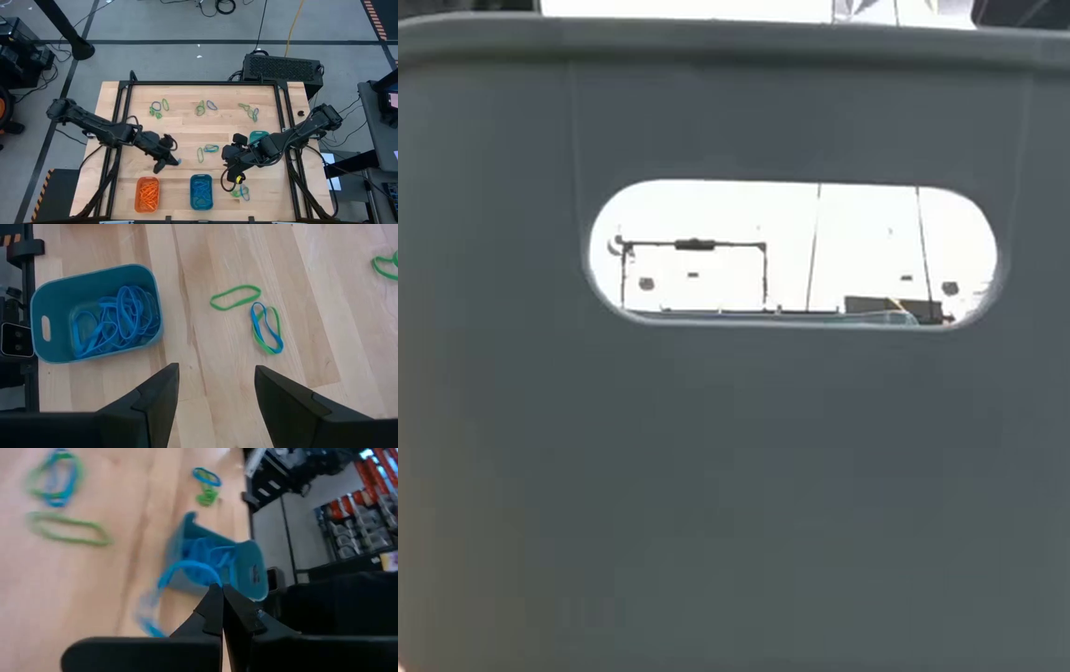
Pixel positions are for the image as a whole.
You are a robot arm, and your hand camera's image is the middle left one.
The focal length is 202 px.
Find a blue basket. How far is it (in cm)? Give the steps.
Pixel: (43, 292)
Endpoints: (86, 273), (103, 355)
Span in the image = √((103 - 86)² + (355 - 273)²) = 84 px
Physical span ≈ 10.7 cm
Depth = focal length × physical span / span in the image = 202 × 10.7 / 84 = 25.7 cm
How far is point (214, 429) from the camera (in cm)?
26.9
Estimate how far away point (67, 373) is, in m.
0.285
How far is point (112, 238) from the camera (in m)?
0.325
